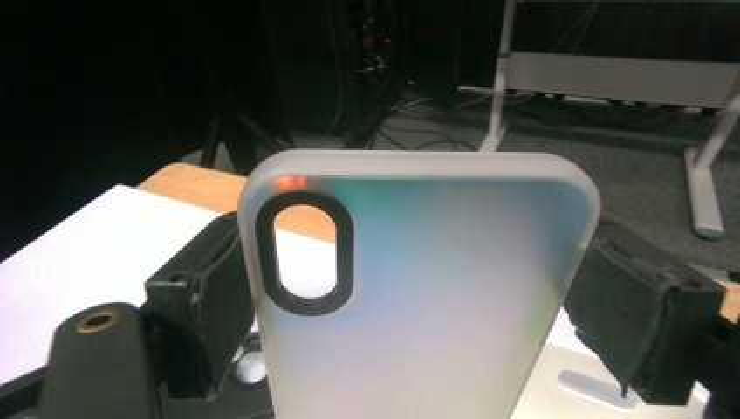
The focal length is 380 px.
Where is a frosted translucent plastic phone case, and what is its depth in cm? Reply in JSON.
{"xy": [428, 297], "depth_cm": 7.8}
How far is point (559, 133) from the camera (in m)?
1.72
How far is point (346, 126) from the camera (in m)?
1.70
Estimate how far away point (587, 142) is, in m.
1.65
